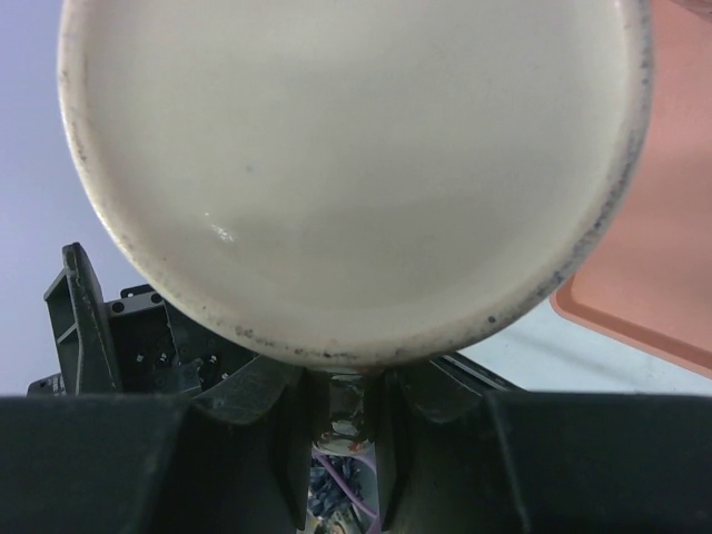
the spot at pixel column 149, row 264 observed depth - 0.075 m
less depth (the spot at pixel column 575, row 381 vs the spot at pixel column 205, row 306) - The spot at pixel column 205, row 306
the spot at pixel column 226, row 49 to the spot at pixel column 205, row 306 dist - 0.045 m
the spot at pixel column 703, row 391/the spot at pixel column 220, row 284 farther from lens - The spot at pixel column 703, row 391
